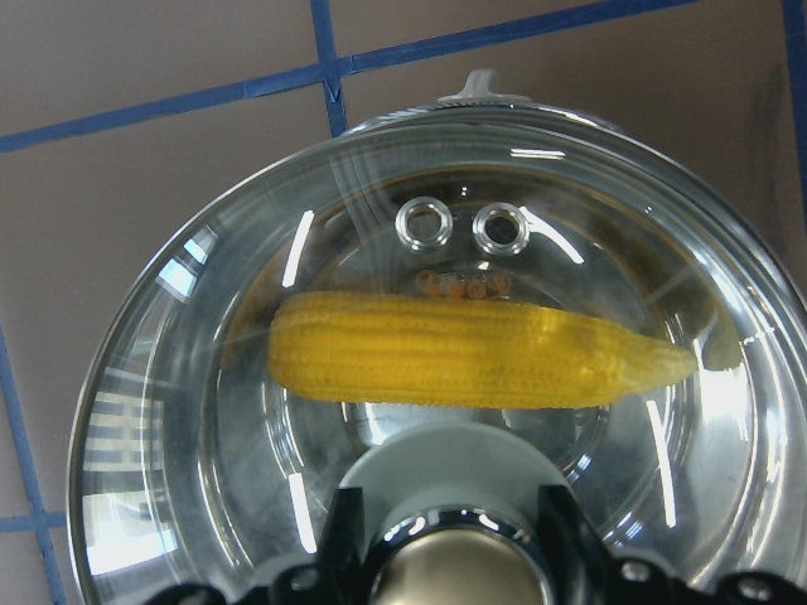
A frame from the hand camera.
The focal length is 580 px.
Input: What's the corn at pixel column 341, row 345's width in centimetres? Just the number.
Output: 4.5
Input: What is the true length of the corn at pixel column 341, row 345, not its size in pixels in centimetres? Just the number.
Output: 17.3
Input: If I'm looking through this camera, how far away is the corn at pixel column 341, row 345 in centimetres? Just the number.
Output: 23.5
